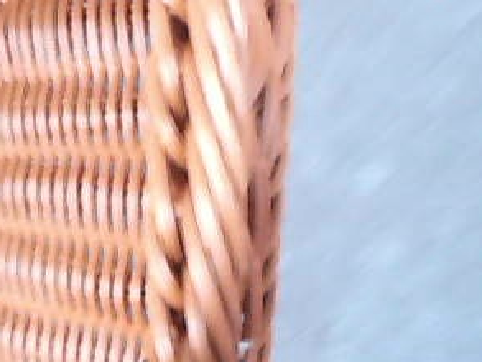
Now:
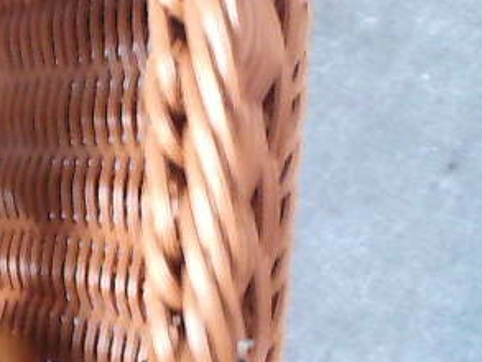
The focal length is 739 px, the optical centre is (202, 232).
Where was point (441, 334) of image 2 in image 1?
out of view
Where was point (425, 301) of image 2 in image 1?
out of view
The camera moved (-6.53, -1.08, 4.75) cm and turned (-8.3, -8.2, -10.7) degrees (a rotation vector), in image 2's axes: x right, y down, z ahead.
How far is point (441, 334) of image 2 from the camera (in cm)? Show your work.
Match in image 1: out of view, so can't triangulate
Depth ≈ 29.0 cm
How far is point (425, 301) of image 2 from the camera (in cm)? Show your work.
Match in image 1: out of view, so can't triangulate
Depth ≈ 29.3 cm
